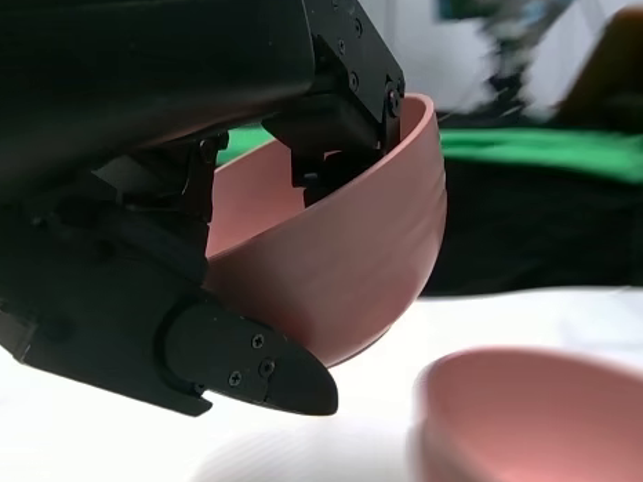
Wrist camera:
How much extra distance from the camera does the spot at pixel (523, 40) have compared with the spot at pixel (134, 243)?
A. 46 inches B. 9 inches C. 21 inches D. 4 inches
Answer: A
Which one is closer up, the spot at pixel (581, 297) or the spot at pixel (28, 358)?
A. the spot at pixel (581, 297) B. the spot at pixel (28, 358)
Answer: B
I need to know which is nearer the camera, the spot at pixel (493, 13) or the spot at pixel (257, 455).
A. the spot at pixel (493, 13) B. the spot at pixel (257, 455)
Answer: B
